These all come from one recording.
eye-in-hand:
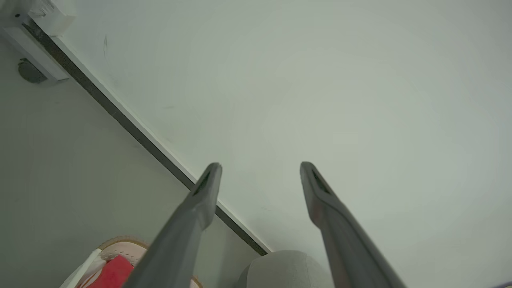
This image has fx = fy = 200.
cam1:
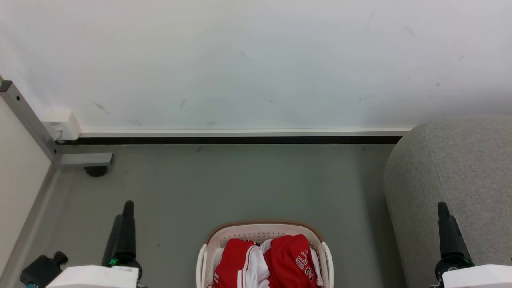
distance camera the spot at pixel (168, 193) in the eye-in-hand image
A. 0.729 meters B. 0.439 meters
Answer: A
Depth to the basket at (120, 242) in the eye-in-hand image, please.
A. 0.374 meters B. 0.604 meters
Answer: A
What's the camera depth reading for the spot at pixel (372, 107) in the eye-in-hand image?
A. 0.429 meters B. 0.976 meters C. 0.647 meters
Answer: C
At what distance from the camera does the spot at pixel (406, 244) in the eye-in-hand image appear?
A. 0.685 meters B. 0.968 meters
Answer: B
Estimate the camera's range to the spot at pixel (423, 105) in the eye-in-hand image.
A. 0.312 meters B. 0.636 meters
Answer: B
